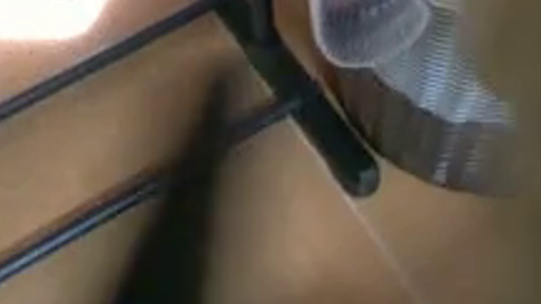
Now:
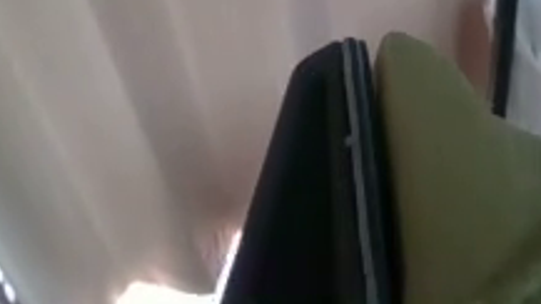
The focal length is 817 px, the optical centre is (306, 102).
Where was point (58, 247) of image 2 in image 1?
out of view
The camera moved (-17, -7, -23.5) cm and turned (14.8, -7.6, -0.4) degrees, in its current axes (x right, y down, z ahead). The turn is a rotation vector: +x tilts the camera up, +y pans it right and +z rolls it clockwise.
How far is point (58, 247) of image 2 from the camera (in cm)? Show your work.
Match in image 1: out of view, so can't triangulate
Depth by eye ~ 94.3 cm
